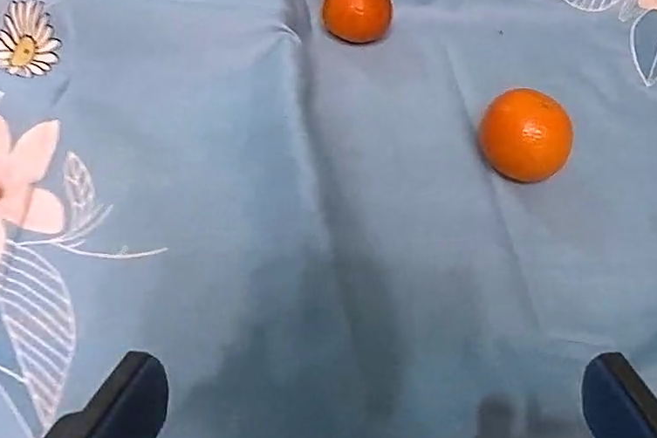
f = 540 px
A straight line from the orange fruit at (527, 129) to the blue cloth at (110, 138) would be 20.2 cm long.
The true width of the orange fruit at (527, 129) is 4.6 cm.
